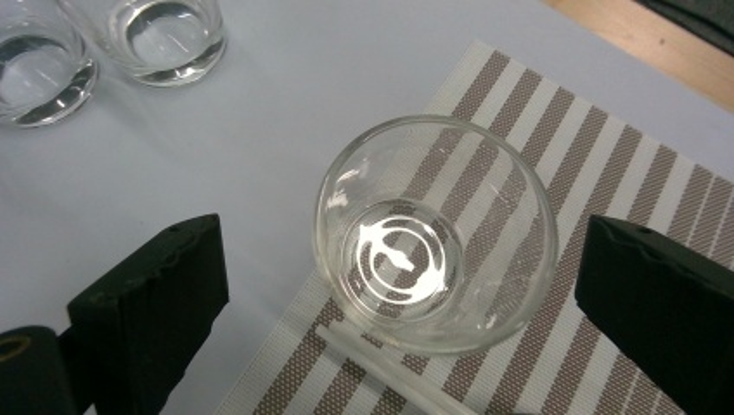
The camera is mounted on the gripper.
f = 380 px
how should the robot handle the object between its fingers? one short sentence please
grip it gently by the sides, since it looks like glass and could break or slip.
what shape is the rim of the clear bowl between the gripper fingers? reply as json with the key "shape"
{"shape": "round"}
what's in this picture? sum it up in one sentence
a clear bowl sits on a striped placemat between two black gripper fingers, with a pale stick in front of it and two clear glasses at the top left of a light table.
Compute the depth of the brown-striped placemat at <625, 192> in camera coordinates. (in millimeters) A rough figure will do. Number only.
212
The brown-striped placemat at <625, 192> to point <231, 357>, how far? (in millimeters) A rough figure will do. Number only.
228
